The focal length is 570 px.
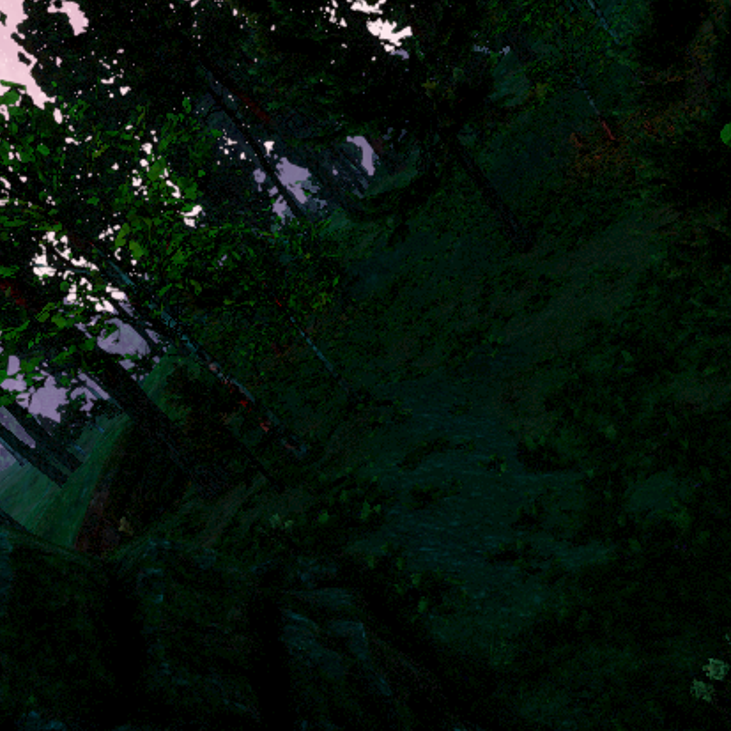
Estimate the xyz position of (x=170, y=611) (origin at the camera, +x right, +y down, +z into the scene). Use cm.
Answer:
(-175, 223, 563)

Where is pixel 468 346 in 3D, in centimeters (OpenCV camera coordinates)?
(311, -61, 1659)

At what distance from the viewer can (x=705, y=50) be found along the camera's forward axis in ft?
61.5

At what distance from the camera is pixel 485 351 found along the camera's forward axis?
16.4 m

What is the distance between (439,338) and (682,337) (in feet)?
34.9

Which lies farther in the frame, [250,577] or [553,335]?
[553,335]

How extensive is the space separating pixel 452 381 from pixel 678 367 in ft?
20.7

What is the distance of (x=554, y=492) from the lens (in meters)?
10.1

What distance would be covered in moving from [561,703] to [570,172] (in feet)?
68.0

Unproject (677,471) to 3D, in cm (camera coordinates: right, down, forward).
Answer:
(489, 165, 858)

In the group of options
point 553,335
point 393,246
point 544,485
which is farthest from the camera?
point 393,246

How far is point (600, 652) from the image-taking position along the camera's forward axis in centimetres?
631

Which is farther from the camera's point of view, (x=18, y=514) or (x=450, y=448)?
(x=18, y=514)

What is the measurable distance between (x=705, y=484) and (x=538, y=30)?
19.0 m

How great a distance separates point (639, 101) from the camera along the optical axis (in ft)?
21.4

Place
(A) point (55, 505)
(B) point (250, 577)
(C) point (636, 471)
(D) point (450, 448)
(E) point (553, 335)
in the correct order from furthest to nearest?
(A) point (55, 505) > (E) point (553, 335) > (D) point (450, 448) > (C) point (636, 471) > (B) point (250, 577)

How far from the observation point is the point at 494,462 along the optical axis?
11.4m

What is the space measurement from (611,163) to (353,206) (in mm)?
22258

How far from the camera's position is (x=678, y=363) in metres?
11.4

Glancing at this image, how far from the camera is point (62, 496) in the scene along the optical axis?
135ft

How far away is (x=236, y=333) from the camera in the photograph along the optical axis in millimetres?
14057

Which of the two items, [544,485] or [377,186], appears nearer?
[544,485]

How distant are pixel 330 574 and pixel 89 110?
68.0 m
